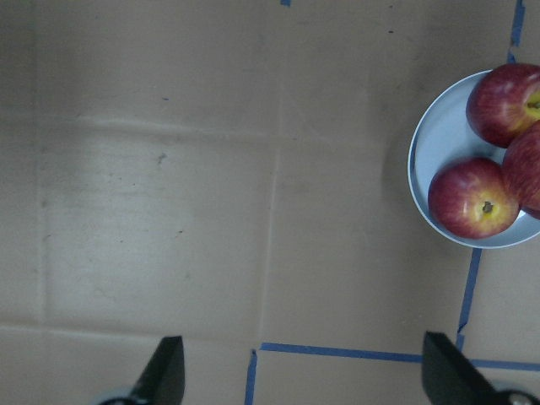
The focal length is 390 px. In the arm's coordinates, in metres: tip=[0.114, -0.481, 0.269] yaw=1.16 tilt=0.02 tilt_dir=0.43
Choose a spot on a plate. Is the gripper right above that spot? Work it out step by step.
Plate: at (445, 138)
Going straight down, the gripper lands at: (281, 228)
Error right in the image ≈ 0.171 m
Error up in the image ≈ 0.092 m
Image right, in the arm's axes = (cos(yaw), sin(yaw)) = (cos(1.16), sin(1.16)) = (0.399, 0.917)
Image up, in the arm's axes = (-sin(yaw), cos(yaw)) = (-0.917, 0.399)
Move = error right × image right + error up × image up = 0.171 × (0.399, 0.917) + 0.092 × (-0.917, 0.399) = (-0.016, 0.194) m
New position = tip + move = (0.114, -0.481) + (-0.016, 0.194) = (0.098, -0.287) m
Distance to move = √((-0.016)² + 0.194²) = 0.195 m
Lined up (within 0.02 m)? 0.195 ≥ 0.02, so no
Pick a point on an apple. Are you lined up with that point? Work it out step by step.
Apple: at (503, 103)
Going straight down, the gripper lands at: (281, 228)
Error right in the image ≈ 0.193 m
Error up in the image ≈ 0.118 m
Image right, in the arm's axes = (cos(yaw), sin(yaw)) = (cos(1.16), sin(1.16)) = (0.399, 0.917)
Image up, in the arm's axes = (-sin(yaw), cos(yaw)) = (-0.917, 0.399)
Move = error right × image right + error up × image up = 0.193 × (0.399, 0.917) + 0.118 × (-0.917, 0.399) = (-0.031, 0.224) m
New position = tip + move = (0.114, -0.481) + (-0.031, 0.224) = (0.083, -0.257) m
Distance to move = √((-0.031)² + 0.224²) = 0.226 m
Lined up (within 0.02 m)? 0.226 ≥ 0.02, so no
